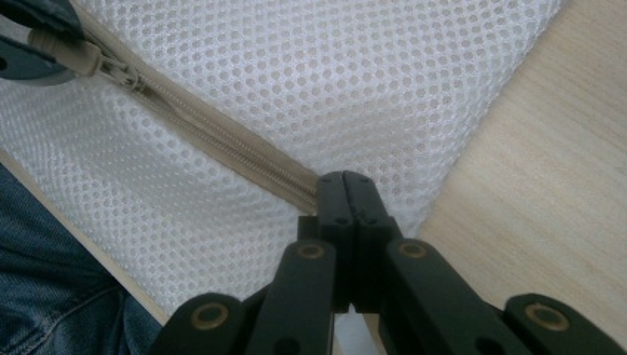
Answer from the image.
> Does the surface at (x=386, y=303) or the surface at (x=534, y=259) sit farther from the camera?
the surface at (x=534, y=259)
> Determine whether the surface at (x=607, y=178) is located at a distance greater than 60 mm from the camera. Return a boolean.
true
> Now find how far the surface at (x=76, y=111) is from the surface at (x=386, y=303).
That's roughly 128 mm.
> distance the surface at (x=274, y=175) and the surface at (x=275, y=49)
Looks like 45 mm.
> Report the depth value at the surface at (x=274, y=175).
The depth is 109 mm.
